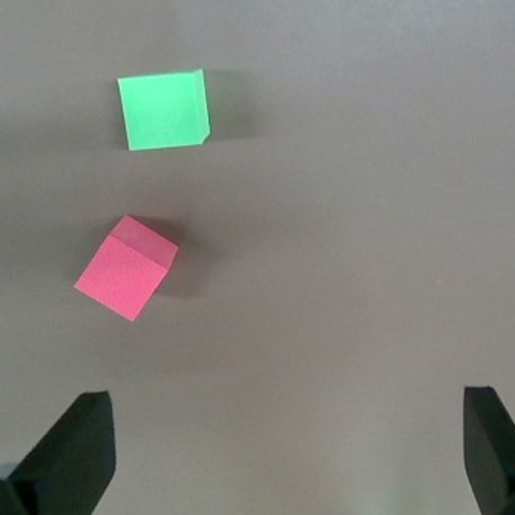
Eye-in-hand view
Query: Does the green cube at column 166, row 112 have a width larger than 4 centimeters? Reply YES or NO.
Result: YES
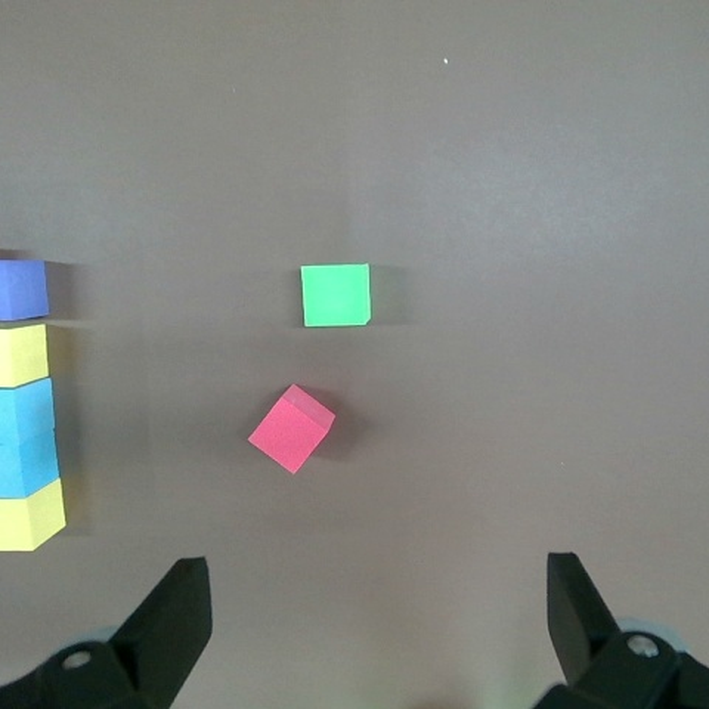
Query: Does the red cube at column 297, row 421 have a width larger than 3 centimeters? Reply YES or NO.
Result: YES
